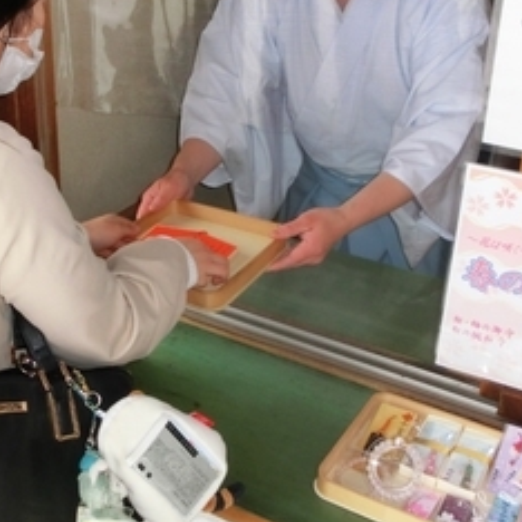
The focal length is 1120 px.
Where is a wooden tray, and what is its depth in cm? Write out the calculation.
Position in the image: (230, 233)
Edges: (163, 208), (262, 271)
Size in the image = √((262 − 163)² + (271 − 208)²) = 117 px
Physical size ≈ 21.7 cm
Depth = focal length × physical size / size in the image = 1120 × 21.7 / 117 = 207.7 cm
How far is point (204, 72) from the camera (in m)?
2.496
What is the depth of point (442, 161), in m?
2.088
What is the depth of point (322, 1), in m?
2.372
